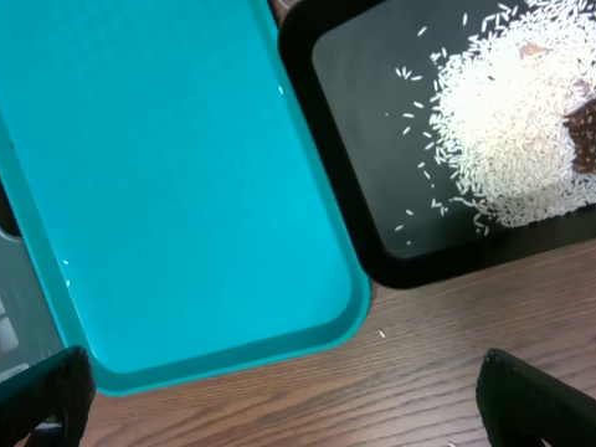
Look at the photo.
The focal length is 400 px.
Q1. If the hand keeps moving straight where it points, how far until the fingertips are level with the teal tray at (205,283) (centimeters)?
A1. roughly 21 cm

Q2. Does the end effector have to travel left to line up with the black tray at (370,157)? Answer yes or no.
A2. no

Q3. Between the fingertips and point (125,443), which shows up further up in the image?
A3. the fingertips

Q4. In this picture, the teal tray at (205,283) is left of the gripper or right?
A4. left

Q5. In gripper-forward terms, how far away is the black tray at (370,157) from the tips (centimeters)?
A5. roughly 20 cm

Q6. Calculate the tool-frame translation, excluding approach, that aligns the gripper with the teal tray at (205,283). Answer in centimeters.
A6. left 7 cm and down 12 cm

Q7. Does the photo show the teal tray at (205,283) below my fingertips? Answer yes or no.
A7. no

